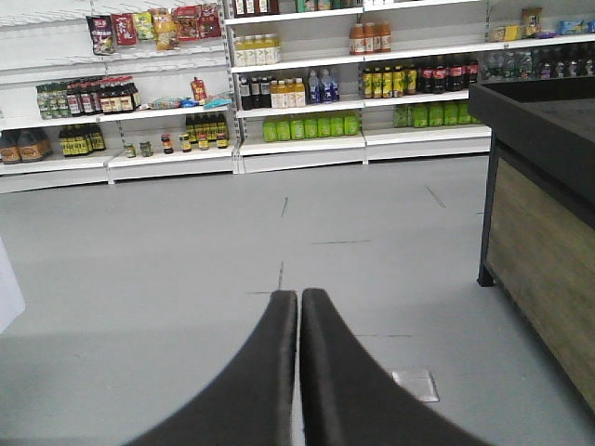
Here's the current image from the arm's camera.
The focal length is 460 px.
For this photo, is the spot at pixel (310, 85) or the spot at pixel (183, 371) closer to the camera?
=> The spot at pixel (183, 371).
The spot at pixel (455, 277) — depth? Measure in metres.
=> About 1.83 meters.
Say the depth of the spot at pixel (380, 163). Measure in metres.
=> About 3.23 meters.
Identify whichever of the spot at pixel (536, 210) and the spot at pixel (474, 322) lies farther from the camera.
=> The spot at pixel (474, 322).
